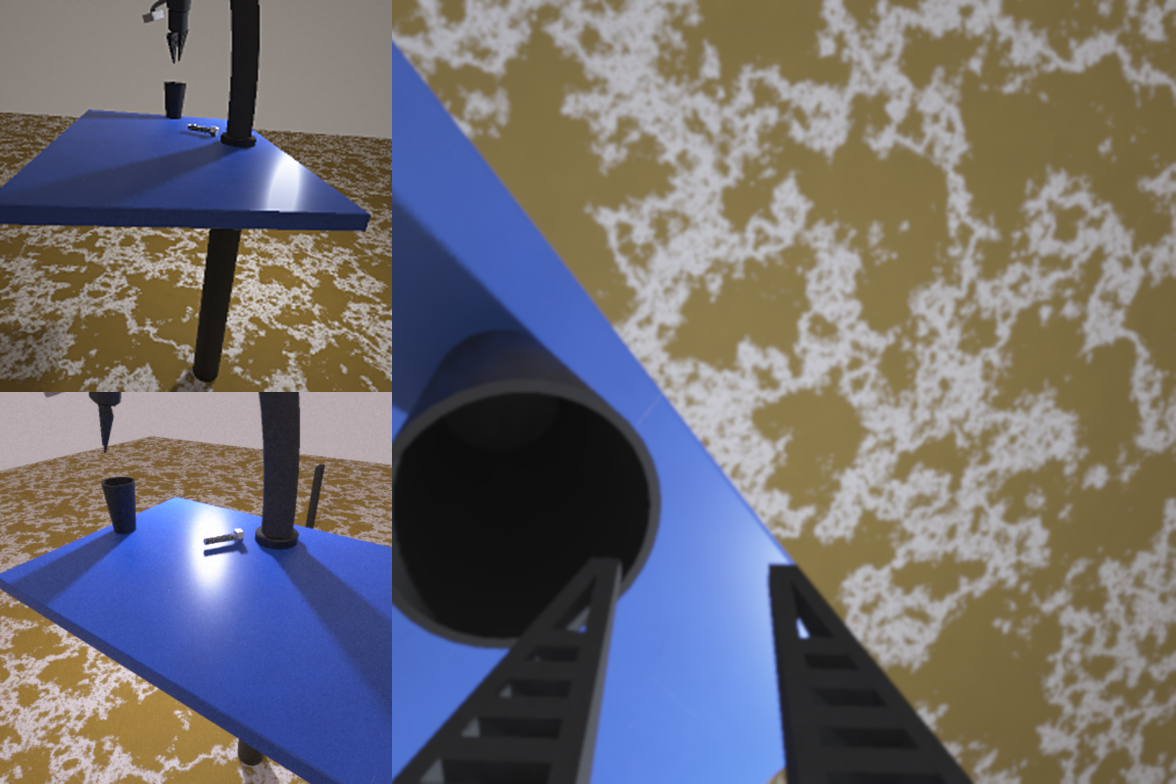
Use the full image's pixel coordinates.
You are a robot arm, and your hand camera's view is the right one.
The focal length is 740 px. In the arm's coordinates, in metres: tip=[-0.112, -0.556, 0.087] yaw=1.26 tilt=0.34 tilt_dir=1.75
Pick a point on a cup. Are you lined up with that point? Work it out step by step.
Cup: at (506, 494)
Spot straight below the gripper: (607, 419)
Error right in the picture ≈ -0.026 m
Error up in the picture ≈ -0.043 m
Picture right, in the arm's axes = (cos(yaw), sin(yaw)) = (cos(1.26), sin(1.26)) = (0.306, 0.952)
Picture up, in the arm's axes = (-sin(yaw), cos(yaw)) = (-0.952, 0.306)
Move = error right × picture right + error up × picture up = -0.026 × (0.306, 0.952) + (-0.043) × (-0.952, 0.306) = (0.033, -0.038) m
New position = tip + move = (-0.112, -0.556) + (0.033, -0.038) = (-0.079, -0.594) m
Distance to move = √(0.033² + (-0.038)²) = 0.050 m
Lined up (within 0.02 m)? 0.050 ≥ 0.02, so no
